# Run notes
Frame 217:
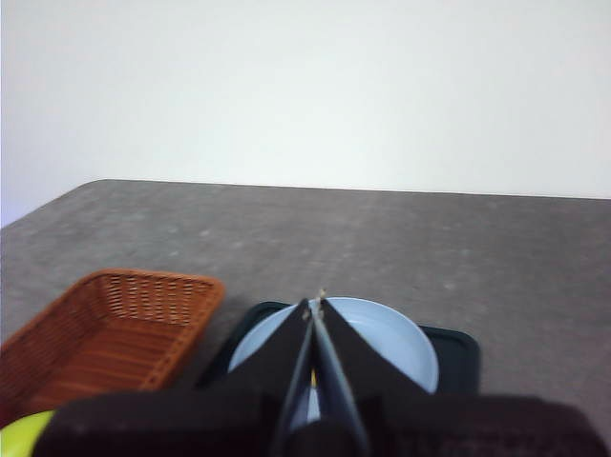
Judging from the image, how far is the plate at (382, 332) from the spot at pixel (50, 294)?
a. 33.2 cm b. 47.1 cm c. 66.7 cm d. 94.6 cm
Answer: b. 47.1 cm
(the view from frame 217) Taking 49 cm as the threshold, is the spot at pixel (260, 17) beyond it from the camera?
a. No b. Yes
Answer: b. Yes
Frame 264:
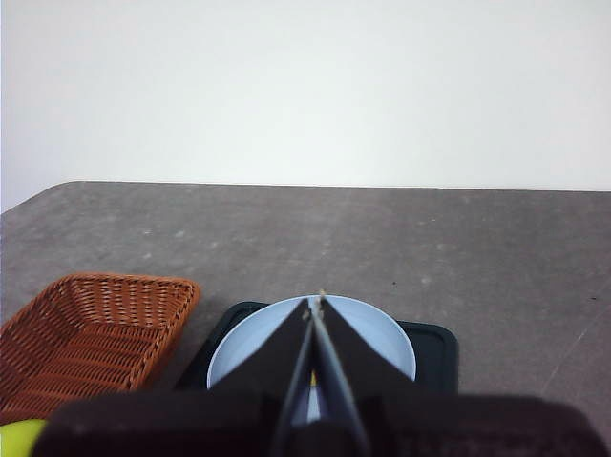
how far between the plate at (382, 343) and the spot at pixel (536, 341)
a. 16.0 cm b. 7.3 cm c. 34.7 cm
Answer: a. 16.0 cm
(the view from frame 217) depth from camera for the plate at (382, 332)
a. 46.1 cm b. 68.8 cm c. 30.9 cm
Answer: a. 46.1 cm
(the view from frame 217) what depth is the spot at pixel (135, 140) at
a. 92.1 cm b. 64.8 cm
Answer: a. 92.1 cm
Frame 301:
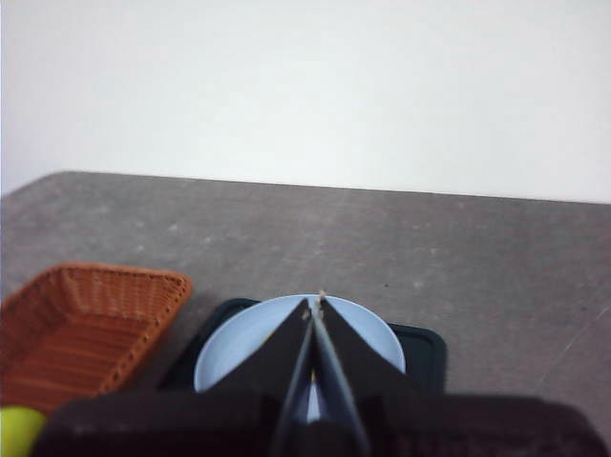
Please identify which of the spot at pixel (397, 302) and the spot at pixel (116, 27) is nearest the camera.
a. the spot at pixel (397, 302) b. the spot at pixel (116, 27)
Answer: a. the spot at pixel (397, 302)
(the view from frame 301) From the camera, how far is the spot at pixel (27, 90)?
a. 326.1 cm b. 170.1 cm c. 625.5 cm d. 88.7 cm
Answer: d. 88.7 cm
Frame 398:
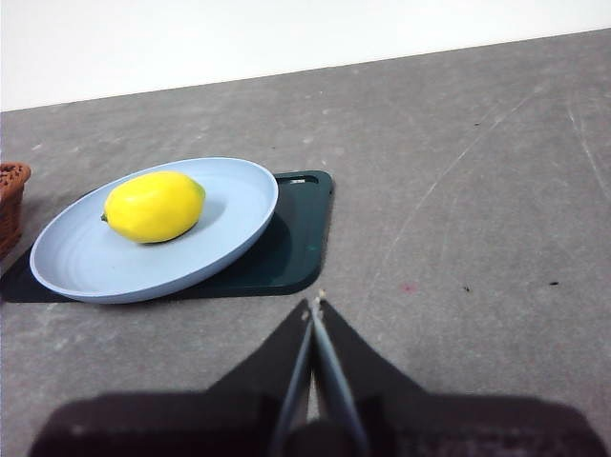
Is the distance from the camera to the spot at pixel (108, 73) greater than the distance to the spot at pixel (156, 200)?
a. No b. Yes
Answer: b. Yes
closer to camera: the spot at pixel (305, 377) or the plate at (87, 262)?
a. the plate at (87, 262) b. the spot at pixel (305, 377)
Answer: b. the spot at pixel (305, 377)
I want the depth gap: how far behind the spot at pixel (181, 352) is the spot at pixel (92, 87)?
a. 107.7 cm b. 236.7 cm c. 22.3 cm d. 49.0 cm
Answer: d. 49.0 cm
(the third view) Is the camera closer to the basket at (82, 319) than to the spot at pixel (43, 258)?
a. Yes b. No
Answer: a. Yes
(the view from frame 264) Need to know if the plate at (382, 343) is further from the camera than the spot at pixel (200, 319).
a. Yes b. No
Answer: b. No
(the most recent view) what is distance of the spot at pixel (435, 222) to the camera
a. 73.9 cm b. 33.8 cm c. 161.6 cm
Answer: b. 33.8 cm
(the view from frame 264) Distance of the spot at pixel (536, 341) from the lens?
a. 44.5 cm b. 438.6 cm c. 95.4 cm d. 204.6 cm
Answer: a. 44.5 cm
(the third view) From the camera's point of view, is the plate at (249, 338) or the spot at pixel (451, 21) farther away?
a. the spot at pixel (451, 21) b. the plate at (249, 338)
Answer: a. the spot at pixel (451, 21)
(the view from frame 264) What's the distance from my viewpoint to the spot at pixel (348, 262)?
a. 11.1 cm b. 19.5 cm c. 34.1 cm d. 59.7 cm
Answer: d. 59.7 cm
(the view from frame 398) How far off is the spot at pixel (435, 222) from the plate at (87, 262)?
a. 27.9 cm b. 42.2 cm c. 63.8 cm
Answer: a. 27.9 cm
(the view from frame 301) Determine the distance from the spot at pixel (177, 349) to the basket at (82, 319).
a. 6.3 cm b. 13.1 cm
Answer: b. 13.1 cm
